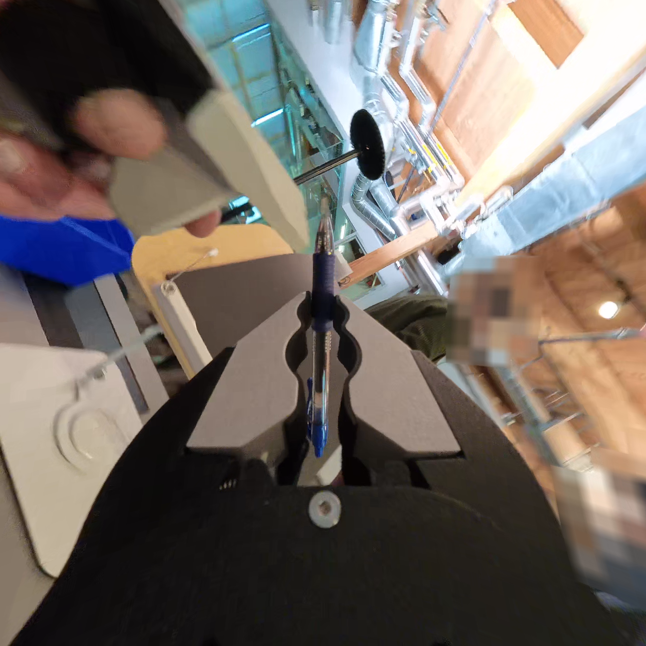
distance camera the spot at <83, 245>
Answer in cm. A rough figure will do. about 34 centimetres
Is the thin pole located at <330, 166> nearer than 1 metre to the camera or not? no
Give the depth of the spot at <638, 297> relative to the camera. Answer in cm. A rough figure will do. about 217 centimetres
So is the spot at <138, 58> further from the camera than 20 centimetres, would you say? no
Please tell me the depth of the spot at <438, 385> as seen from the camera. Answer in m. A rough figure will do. about 0.08 metres
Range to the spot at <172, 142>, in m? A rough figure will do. about 0.09 metres
